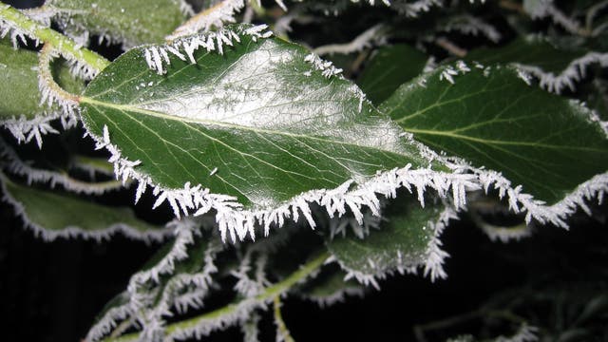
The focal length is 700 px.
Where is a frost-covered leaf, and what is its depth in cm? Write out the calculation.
Location: (245, 128)
Opposite edges: (80, 100), (447, 171)
Size in pixels = sqrt((447 - 80)**2 + (171 - 100)**2) = 374 px
True size ~ 6.8 cm
Depth = focal length * true size / size in pixels = 700 * 6.8 / 374 = 12.7 cm
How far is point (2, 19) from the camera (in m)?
0.13
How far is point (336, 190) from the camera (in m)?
0.12
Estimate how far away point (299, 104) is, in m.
0.13
